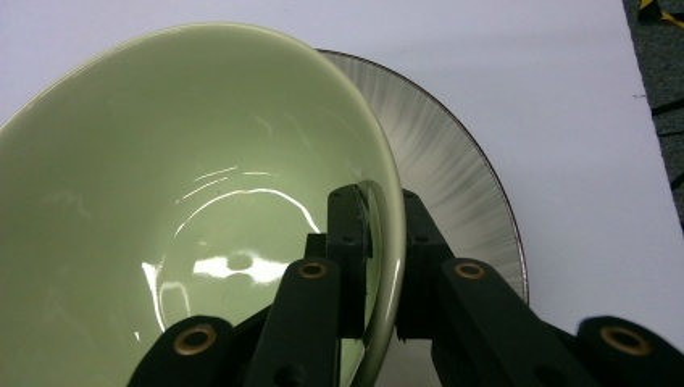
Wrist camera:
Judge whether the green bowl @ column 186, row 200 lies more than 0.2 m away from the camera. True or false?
False
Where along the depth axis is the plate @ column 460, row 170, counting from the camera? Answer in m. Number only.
0.114
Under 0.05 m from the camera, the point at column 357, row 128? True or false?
False
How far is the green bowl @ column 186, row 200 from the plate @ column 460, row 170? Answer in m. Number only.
0.097
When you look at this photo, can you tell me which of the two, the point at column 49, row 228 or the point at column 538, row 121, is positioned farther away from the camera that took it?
point at column 538, row 121
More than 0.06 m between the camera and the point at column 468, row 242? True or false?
True
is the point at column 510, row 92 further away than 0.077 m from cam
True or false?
True
